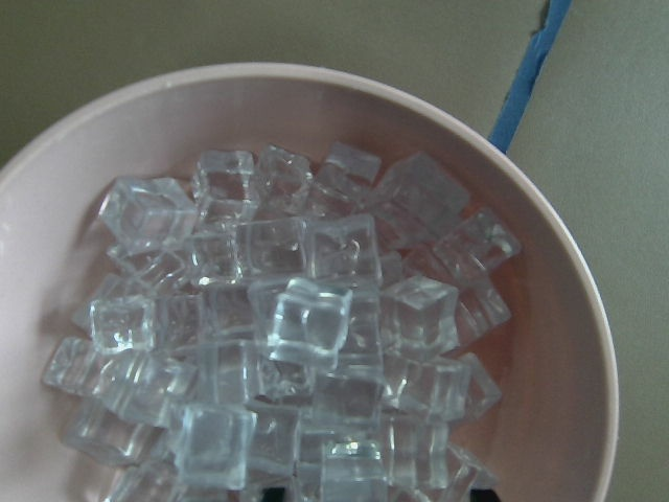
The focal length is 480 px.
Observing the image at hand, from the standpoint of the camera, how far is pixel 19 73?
0.22 metres

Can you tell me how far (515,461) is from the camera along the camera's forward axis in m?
0.18

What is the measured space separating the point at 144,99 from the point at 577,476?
16.7cm

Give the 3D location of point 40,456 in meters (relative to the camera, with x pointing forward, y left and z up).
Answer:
(0.178, 0.110, -0.077)

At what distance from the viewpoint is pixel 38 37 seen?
221 millimetres

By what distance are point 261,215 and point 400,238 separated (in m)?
0.05

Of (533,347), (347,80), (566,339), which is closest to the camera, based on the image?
(347,80)

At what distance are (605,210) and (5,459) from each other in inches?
10.50

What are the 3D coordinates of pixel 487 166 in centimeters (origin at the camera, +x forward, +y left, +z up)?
(13.3, -4.2, 2.3)

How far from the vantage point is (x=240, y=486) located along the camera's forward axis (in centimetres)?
15.5

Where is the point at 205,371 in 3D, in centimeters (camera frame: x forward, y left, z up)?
(17.7, 4.8, -4.5)

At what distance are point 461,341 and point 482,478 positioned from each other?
0.05m

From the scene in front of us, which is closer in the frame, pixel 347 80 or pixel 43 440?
pixel 347 80

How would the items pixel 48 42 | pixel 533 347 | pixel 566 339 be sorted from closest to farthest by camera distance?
pixel 566 339 < pixel 533 347 < pixel 48 42

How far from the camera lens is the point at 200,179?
7.09 inches

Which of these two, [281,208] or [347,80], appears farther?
[281,208]

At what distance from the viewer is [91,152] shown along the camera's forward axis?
0.14m

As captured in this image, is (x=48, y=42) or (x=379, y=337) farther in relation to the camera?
(x=48, y=42)

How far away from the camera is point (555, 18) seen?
0.718 feet

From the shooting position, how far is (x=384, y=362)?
0.17 m

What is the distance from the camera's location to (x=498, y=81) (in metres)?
0.22

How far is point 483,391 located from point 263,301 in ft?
0.32

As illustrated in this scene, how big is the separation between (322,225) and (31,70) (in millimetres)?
162
